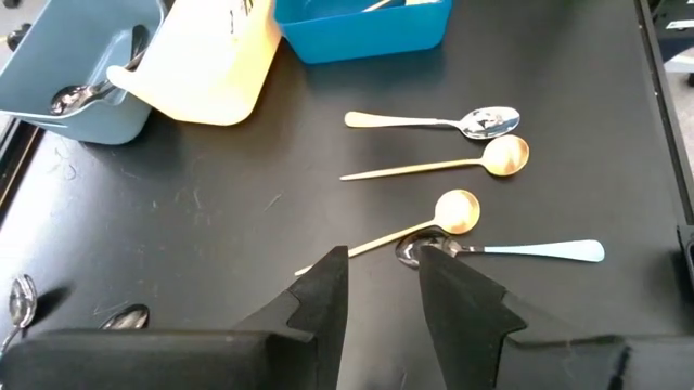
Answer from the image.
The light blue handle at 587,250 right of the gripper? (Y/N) Y
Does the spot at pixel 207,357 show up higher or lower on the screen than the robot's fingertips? lower
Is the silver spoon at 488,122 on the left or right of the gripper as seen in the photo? right
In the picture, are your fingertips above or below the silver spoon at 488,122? below
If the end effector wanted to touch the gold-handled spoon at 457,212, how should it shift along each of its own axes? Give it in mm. right: 82 millimetres, then down: 60 millimetres, then forward: 186 millimetres
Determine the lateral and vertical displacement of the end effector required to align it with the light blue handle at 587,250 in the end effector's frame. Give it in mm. right: 183 millimetres, then down: 82 millimetres
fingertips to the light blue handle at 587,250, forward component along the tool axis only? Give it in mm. approximately 158 millimetres
